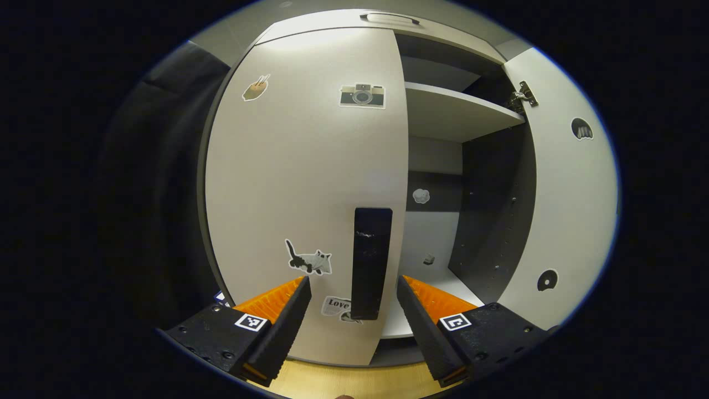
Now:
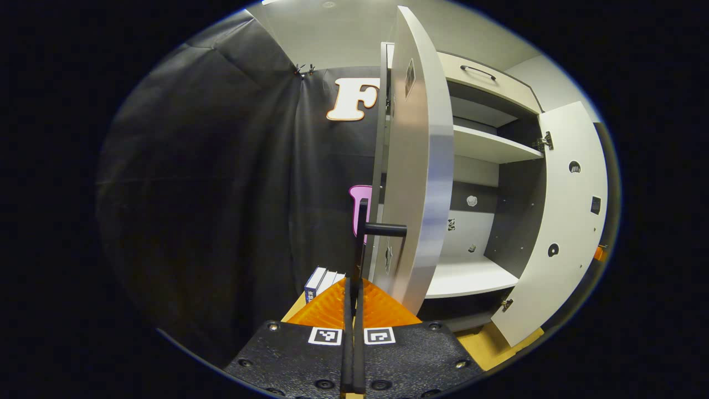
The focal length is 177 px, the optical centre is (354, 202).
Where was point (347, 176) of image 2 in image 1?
hidden
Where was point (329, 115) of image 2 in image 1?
hidden
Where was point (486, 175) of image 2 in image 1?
[444, 160]
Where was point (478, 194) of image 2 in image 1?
[432, 187]
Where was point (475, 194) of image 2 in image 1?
[427, 187]
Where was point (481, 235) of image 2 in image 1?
[441, 242]
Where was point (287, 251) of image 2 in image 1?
hidden
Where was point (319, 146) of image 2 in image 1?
hidden
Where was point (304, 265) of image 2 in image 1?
hidden
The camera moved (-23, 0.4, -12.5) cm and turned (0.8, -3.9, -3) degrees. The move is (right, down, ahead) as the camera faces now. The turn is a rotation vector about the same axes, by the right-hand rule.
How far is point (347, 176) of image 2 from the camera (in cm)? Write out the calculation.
Match in image 1: hidden, so can't triangulate
Depth by eye ~ 73.0 cm
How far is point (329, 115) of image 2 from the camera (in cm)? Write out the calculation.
Match in image 1: hidden, so can't triangulate
Depth by eye ~ 69.6 cm
